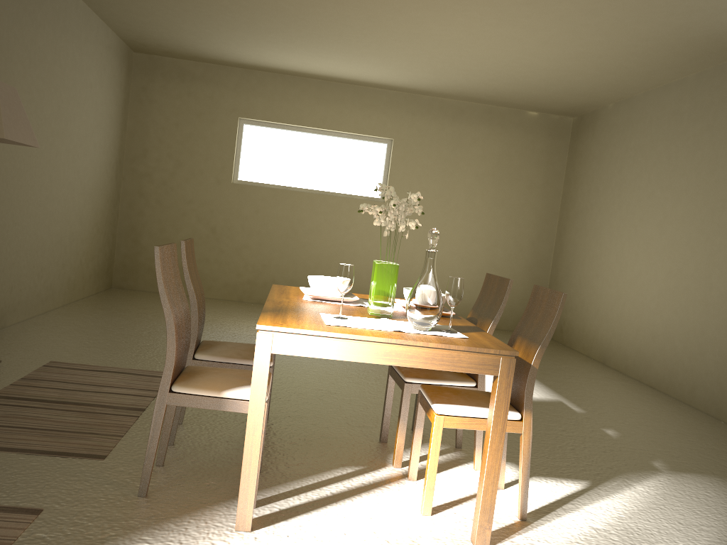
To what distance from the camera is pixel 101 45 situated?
6.70 meters

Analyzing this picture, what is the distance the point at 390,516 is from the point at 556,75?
5350 mm

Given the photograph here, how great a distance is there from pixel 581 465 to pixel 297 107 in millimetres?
5984

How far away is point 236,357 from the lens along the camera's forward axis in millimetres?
3123

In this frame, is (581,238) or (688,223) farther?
(581,238)

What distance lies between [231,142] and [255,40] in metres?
1.75

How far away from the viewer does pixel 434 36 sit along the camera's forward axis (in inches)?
228

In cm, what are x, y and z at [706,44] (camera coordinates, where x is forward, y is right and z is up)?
(512, 278, 185)

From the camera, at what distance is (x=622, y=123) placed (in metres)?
7.15

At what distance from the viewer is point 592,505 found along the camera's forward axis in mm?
3021

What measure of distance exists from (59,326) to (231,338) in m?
1.49

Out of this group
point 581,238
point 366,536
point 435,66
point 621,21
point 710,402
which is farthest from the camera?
point 581,238

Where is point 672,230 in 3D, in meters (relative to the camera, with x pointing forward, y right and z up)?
(5.96, 2.93, 0.39)

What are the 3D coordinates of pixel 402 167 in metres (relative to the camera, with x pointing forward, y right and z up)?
(8.35, 0.51, 1.39)

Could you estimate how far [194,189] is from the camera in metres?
8.11

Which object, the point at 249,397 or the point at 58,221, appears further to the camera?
the point at 58,221

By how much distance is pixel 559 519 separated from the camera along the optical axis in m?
2.82

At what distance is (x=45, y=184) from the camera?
223 inches

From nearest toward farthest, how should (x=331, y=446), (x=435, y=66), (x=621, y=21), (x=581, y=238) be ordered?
(x=331, y=446) → (x=621, y=21) → (x=435, y=66) → (x=581, y=238)

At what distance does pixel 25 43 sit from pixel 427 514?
4658 mm

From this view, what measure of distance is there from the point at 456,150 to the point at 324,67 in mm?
2106

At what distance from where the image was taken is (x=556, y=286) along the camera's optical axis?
8421 mm

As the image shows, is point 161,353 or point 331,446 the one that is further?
point 161,353
